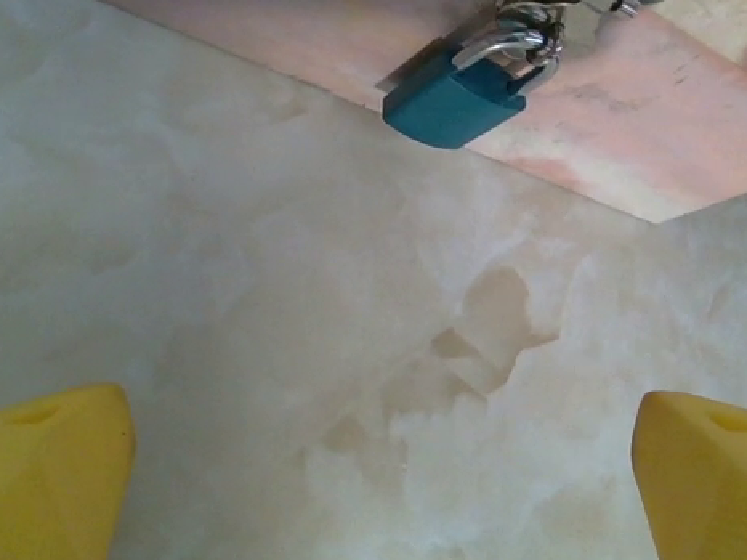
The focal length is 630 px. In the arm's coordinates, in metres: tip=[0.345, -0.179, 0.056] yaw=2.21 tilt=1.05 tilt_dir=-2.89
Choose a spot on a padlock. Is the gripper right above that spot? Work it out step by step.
Padlock: pixel (460, 93)
Going straight down, the gripper lands at: (267, 444)
Offset right in the picture ≈ 0.023 m
Offset up in the picture ≈ 0.071 m
Picture right, in the arm's axes = (cos(yaw), sin(yaw)) = (cos(2.21), sin(2.21)) = (-0.597, 0.803)
Picture up, in the arm's axes = (-sin(yaw), cos(yaw)) = (-0.803, -0.597)
Move = offset right × picture right + offset up × picture up = 0.023 × (-0.597, 0.803) + 0.071 × (-0.803, -0.597) = (-0.071, -0.024) m
Goal = tip + move = (0.345, -0.179) + (-0.071, -0.024) = (0.274, -0.203) m
Distance to move = √((-0.071)² + (-0.024)²) = 0.075 m
Lined up (within 0.02 m)? 0.075 ≥ 0.02, so no
